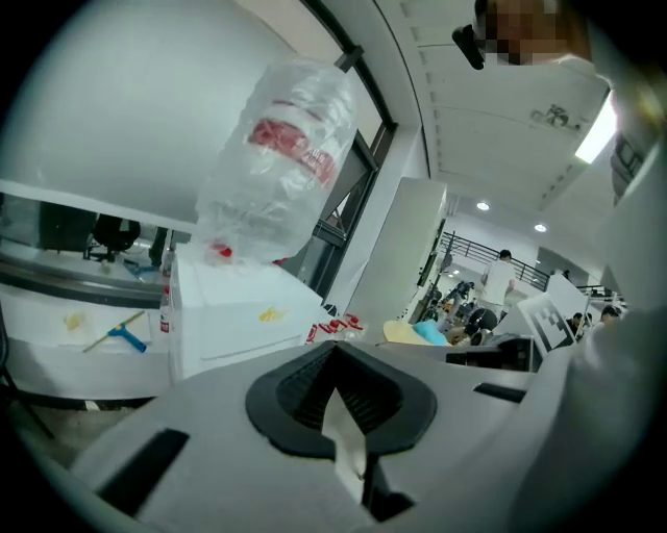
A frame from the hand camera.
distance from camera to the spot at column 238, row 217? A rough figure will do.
0.2 m or so.
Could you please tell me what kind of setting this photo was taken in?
It is an indoor room that looks like a lab or workshop, with people and equipment in the background.
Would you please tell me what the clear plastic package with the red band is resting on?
On a white box
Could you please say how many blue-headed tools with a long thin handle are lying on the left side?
There is one blue-headed tool on the left.
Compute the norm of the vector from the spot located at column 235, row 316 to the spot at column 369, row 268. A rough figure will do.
Around 1.2 m, point to point.
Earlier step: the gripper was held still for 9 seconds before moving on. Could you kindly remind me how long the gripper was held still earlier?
9 seconds
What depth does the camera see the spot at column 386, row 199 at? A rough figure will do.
Around 1.4 m.
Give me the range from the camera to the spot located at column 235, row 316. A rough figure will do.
Depth: 0.2 m.
